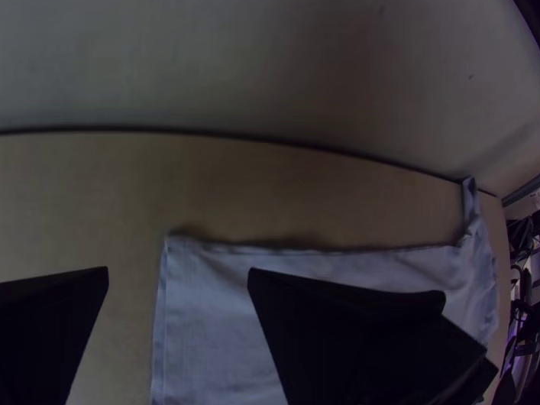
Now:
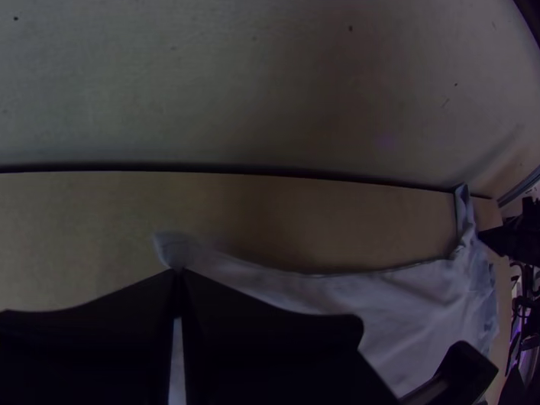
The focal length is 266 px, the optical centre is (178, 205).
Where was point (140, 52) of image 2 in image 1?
[177, 16]
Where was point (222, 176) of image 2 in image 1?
[246, 145]
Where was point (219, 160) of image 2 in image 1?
[242, 130]
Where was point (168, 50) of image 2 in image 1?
[205, 16]
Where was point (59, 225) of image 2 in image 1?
[80, 188]
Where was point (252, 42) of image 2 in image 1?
[285, 15]
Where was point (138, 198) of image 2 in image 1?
[163, 163]
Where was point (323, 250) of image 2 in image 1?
[341, 224]
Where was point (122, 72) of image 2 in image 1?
[156, 34]
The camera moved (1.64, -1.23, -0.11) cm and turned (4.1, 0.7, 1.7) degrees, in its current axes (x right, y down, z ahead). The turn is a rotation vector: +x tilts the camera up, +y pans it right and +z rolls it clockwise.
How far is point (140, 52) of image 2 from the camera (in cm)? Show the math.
In image 1: (177, 16)
Lens distortion: too large to triangulate
Depth by eye ≈ 13.3 cm
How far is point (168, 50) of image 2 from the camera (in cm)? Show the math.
In image 1: (205, 16)
Lens distortion: too large to triangulate
Depth by eye ≈ 13.2 cm
